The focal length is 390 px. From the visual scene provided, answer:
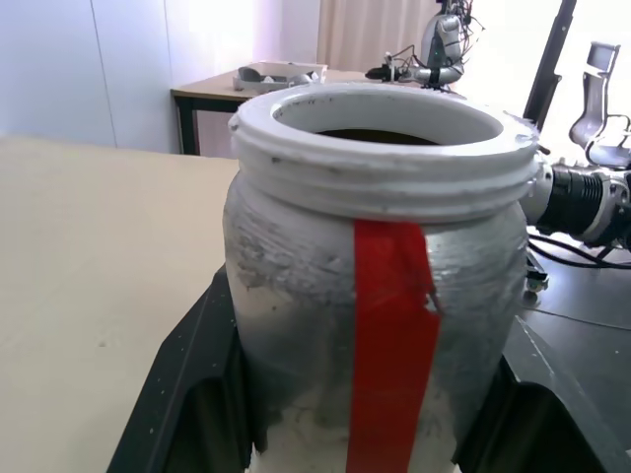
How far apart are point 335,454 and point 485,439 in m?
0.03

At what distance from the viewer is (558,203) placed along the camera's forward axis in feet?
0.99

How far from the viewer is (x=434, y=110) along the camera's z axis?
6.6cm

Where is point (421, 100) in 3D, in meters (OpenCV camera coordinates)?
(0.018, -0.024, 0.066)

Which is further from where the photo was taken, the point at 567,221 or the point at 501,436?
the point at 567,221

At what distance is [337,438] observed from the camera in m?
0.06

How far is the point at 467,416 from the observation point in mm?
62

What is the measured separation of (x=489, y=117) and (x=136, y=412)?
7.0 centimetres

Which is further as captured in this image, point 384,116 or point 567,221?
point 567,221

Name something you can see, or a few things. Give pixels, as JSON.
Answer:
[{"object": "red strip", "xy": [393, 324]}]

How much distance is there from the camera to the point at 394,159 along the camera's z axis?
2.04 inches

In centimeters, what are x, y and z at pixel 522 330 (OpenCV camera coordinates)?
(3.6, 1.6, 6.8)

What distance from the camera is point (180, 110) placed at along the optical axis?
46.42 inches

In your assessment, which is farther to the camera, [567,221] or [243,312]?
[567,221]

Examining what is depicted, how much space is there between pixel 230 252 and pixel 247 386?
2.3 centimetres

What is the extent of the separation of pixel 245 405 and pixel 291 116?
49 millimetres

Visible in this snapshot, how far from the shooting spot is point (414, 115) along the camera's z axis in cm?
6.8

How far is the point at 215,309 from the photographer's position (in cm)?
6.8
